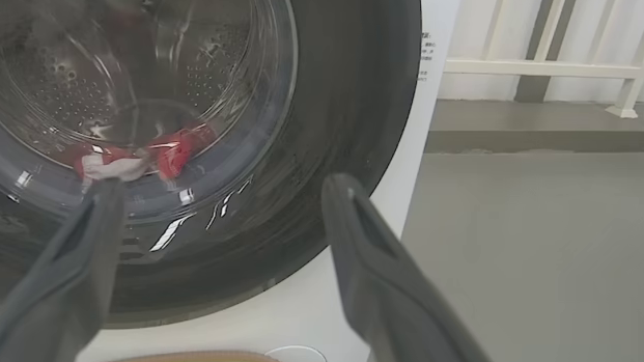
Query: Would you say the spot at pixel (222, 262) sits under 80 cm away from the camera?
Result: Yep
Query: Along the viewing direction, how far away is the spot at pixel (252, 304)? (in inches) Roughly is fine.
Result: 22 in
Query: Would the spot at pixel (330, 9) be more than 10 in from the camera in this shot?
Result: Yep
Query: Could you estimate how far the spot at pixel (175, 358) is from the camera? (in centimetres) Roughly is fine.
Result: 56 cm
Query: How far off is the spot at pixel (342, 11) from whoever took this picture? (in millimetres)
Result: 402 mm
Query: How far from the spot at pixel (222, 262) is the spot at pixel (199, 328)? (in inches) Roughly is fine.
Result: 5 in
